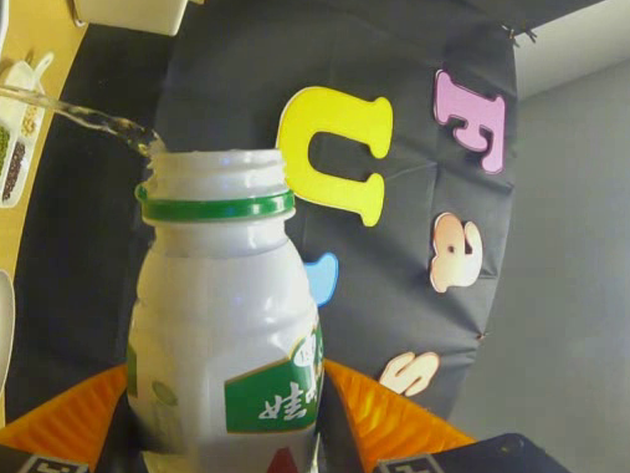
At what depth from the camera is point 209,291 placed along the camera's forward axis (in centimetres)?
9.2

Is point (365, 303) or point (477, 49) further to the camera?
point (477, 49)

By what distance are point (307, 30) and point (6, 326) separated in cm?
101.1

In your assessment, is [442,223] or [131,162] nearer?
[131,162]

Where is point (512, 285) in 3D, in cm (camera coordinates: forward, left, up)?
(198.7, -106.3, -31.3)

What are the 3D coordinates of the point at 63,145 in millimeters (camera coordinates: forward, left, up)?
(670, 487, 202)

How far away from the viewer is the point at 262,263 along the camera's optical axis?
0.10m

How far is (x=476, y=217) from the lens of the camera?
4.171 feet

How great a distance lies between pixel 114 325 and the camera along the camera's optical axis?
2.399 feet

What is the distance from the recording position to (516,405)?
1757mm

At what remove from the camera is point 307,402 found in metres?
0.10

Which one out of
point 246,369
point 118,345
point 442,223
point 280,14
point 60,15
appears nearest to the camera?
point 246,369

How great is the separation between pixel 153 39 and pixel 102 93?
192 mm

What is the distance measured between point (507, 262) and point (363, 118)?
1.46 meters

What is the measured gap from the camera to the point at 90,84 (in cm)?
68.6

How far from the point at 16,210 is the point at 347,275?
29.46 inches

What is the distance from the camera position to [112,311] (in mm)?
729

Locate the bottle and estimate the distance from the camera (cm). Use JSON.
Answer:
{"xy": [224, 364], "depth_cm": 9.2}

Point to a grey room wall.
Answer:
[614, 237]
